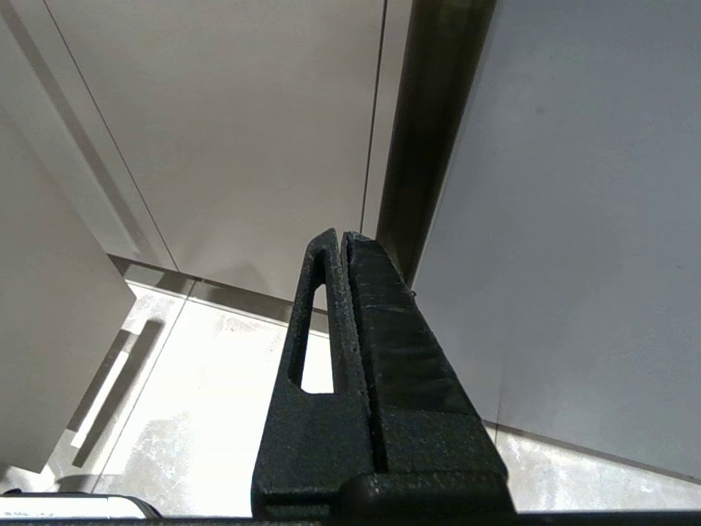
Any idea how far the cabinet doors at x=247, y=131 is from the floor at x=203, y=408? (in centimetres) Round it. Just the number.

53

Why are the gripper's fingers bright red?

The gripper's fingers are actually black, not red.

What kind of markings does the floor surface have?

Faint, mottled grey patches

Depth of pixel x=205, y=207 from the viewer? (in centimetres) Round it. Just the number.

64

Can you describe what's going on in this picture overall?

A camera looks down past a gripper towards some plain, flat panels that look like cabinet fronts, with a pale floor beneath them. A dark vertical gap or strip separates the beige panels from a large grey one on the right. Bright light falls across part of the floor.

